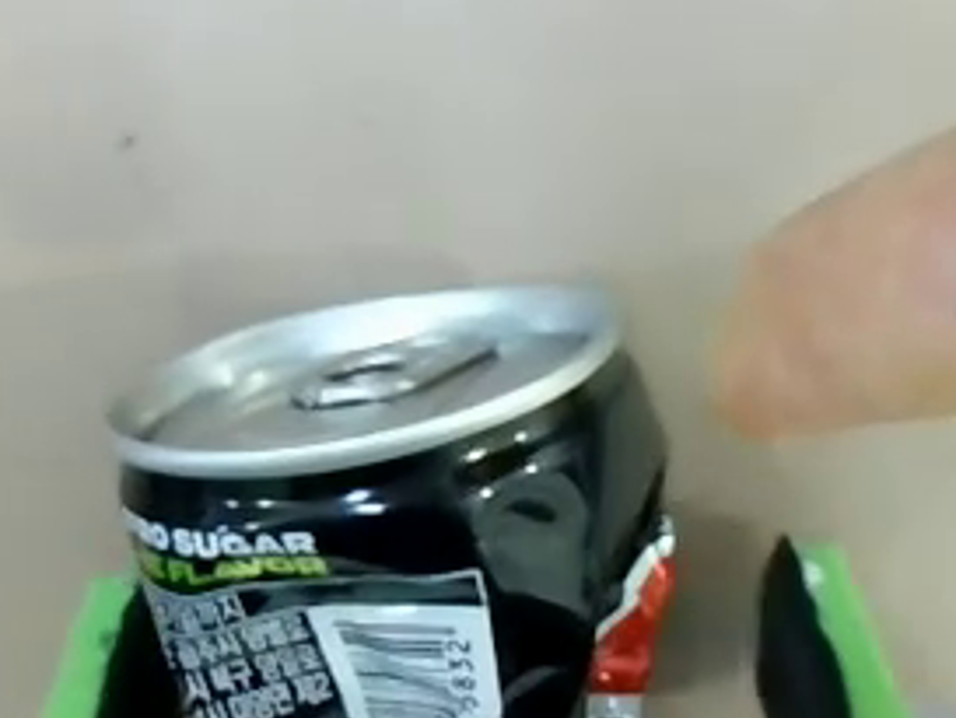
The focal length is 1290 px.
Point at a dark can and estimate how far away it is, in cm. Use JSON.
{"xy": [397, 520], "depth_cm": 10.2}
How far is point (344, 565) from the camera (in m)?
0.103
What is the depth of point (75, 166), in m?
0.148
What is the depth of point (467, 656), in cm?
10.5
